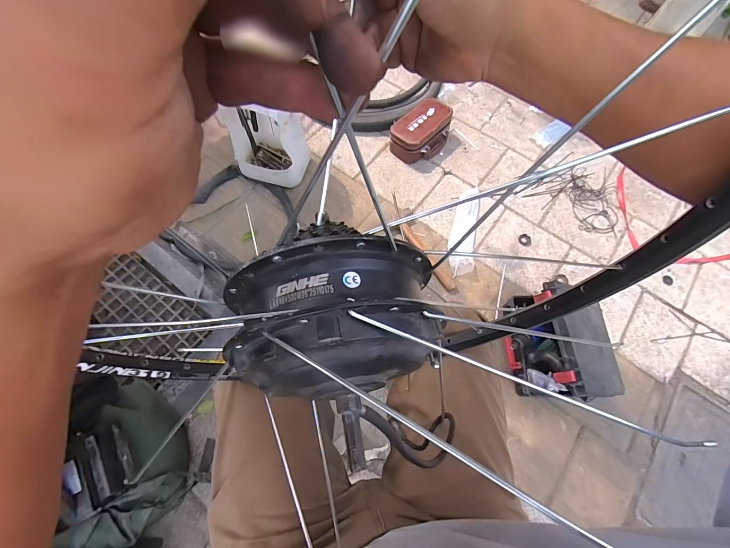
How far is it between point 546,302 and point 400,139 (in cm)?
91.9

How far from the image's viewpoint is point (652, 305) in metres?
1.031

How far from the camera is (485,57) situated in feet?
0.813

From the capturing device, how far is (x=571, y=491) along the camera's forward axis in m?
0.861

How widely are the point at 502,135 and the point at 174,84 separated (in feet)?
4.602

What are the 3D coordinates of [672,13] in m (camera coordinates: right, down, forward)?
(1.201, -1.016, 1.292)

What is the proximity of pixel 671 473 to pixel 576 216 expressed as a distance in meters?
0.776

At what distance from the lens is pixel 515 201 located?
1.164 m

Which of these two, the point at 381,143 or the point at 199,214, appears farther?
the point at 381,143

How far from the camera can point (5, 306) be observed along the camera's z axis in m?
0.091

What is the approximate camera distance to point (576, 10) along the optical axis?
0.709ft

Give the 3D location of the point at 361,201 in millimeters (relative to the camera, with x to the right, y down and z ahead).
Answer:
(-14, -253, 1157)

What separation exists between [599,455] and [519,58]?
1041 millimetres

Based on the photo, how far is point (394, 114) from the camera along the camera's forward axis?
48.09 inches

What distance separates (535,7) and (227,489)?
58.3 cm

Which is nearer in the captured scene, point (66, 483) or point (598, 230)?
point (66, 483)

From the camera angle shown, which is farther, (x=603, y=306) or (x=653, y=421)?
(x=603, y=306)

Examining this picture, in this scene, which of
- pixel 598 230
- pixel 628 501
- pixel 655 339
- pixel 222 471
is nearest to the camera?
pixel 222 471

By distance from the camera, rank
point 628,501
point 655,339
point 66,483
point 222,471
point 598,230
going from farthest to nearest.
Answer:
1. point 598,230
2. point 655,339
3. point 628,501
4. point 66,483
5. point 222,471

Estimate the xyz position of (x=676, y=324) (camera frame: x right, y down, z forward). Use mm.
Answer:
(944, 154, 1003)

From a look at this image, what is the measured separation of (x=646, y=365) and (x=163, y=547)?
1376mm

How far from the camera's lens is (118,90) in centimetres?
6.2

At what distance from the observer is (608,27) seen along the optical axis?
21.8 cm
